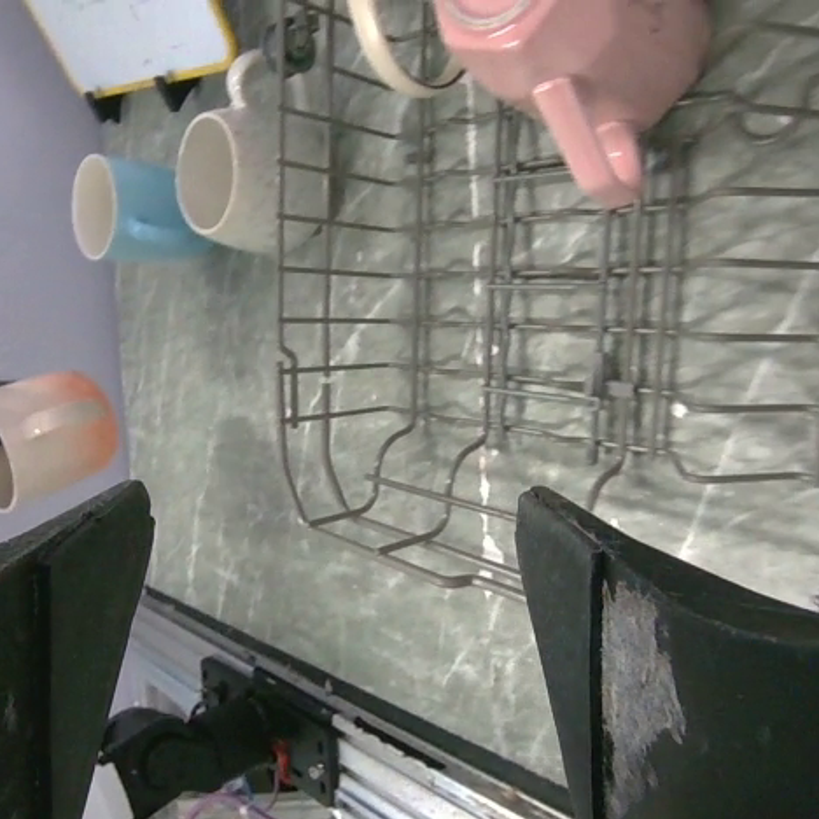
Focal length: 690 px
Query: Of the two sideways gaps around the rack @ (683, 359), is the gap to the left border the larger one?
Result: Yes
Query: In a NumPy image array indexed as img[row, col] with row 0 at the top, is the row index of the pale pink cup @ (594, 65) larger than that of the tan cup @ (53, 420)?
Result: No
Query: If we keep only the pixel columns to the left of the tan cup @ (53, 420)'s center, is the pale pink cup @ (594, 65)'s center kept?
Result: No
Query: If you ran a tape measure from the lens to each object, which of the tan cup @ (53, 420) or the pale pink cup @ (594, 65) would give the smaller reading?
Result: The pale pink cup
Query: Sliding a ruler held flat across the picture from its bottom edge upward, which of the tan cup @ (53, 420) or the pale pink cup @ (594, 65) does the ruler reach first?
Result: The tan cup
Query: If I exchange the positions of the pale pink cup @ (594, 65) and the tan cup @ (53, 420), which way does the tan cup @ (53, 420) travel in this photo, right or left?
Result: Right
